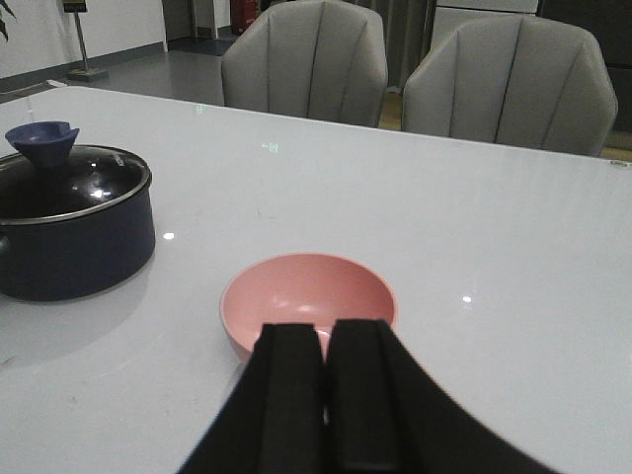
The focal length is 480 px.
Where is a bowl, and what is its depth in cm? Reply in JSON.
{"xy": [307, 297], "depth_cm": 42.4}
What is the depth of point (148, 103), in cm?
99.9
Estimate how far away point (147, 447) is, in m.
0.320
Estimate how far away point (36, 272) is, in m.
0.420
